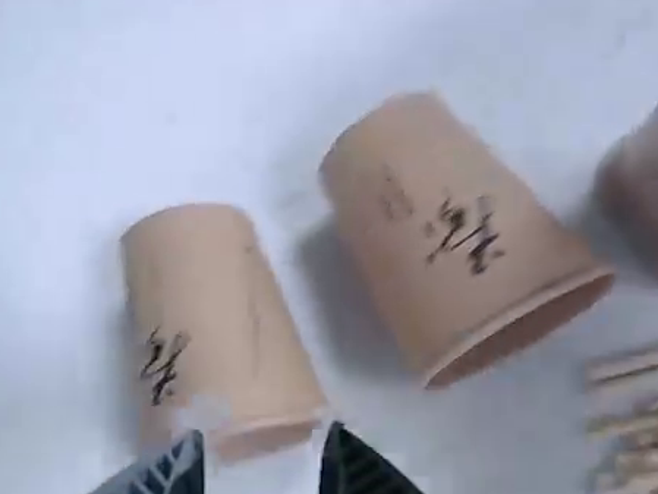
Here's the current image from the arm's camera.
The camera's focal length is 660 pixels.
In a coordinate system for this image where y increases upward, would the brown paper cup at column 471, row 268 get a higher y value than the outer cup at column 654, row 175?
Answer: no
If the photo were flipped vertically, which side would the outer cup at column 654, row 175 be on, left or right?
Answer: right
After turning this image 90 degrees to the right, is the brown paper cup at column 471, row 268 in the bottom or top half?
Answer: bottom
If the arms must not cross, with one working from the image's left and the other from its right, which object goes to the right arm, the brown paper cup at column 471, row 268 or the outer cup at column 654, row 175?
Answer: the outer cup
